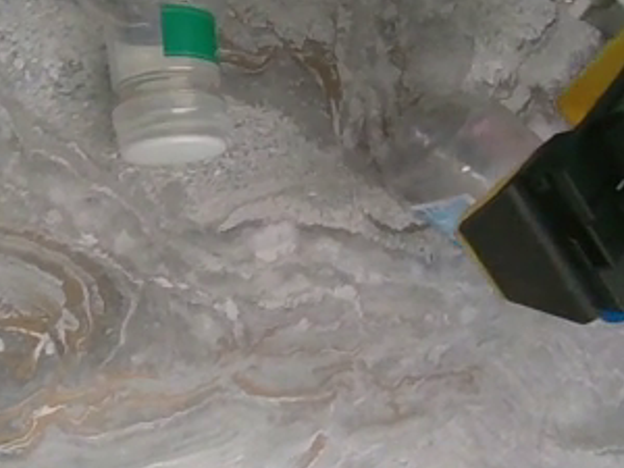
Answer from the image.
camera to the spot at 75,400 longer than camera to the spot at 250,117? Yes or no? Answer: no
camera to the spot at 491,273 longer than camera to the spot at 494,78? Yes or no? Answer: no
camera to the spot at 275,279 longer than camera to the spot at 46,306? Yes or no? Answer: yes
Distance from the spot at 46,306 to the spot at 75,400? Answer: 35 millimeters
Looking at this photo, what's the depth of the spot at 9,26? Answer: 299 millimeters
